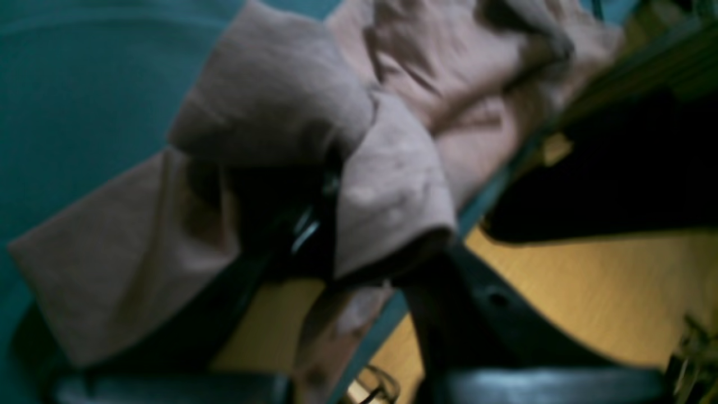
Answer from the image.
Camera distance of pixel <452, 81>? (in millimeters) -> 202 millimeters
Tell me which of pixel <673, 308> and pixel <494, 278> is more distant from the lens. -> pixel <673, 308>
How long would a straight line from pixel <17, 295> to pixel <15, 216> be? (in millimeters) -> 40 millimeters
